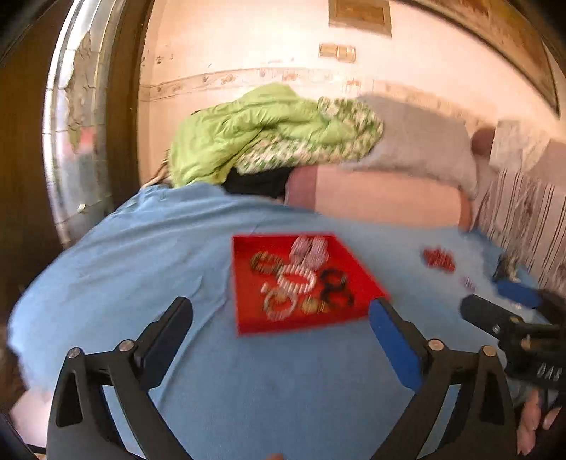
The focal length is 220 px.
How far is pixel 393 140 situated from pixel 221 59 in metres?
0.895

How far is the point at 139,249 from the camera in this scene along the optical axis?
1.320ft

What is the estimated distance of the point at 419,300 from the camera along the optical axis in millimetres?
345

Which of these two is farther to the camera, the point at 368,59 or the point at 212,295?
the point at 368,59

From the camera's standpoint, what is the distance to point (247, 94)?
777 millimetres

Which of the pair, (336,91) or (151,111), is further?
(151,111)

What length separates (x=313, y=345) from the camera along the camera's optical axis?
26.1 cm

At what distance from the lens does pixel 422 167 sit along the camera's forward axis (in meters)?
0.674

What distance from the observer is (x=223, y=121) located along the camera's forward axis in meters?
0.720

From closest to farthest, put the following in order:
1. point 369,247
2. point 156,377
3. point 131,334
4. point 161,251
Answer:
point 156,377 < point 131,334 < point 161,251 < point 369,247

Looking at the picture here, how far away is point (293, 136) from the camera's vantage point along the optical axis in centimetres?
72.9

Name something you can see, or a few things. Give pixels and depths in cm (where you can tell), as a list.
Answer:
- red scrunchie (439, 260): 43.1 cm
- red tray (248, 318)
- dark beaded bracelet (264, 264)
- checked scrunchie (310, 248): 44.5 cm

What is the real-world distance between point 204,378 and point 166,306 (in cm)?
13.6

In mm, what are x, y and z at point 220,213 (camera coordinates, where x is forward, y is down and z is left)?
(600, -65, 173)

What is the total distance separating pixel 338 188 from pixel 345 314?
20.63 inches

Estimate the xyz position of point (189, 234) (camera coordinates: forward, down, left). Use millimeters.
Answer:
(481, -6, 216)

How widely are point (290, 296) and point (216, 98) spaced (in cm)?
100.4

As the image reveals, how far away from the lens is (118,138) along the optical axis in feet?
2.585
